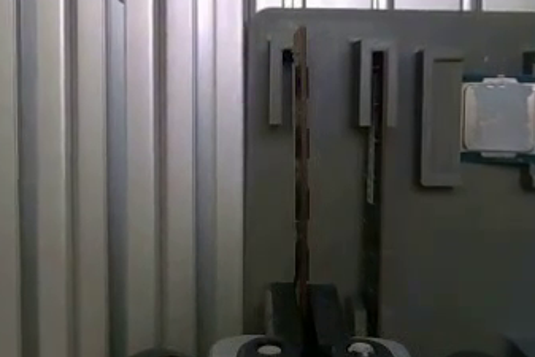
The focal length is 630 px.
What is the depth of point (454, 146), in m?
0.263
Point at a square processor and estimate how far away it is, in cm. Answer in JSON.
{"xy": [504, 110], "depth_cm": 26.1}
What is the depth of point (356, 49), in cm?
26.0
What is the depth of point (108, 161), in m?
0.279
